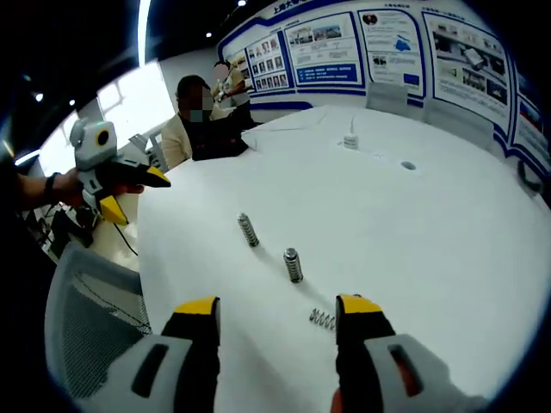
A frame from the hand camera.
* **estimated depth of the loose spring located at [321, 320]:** 168 mm
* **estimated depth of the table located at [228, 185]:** 419 mm
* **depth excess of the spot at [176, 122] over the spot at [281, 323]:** 602 mm
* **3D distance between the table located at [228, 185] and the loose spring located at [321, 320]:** 353 mm
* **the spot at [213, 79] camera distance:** 3468 mm
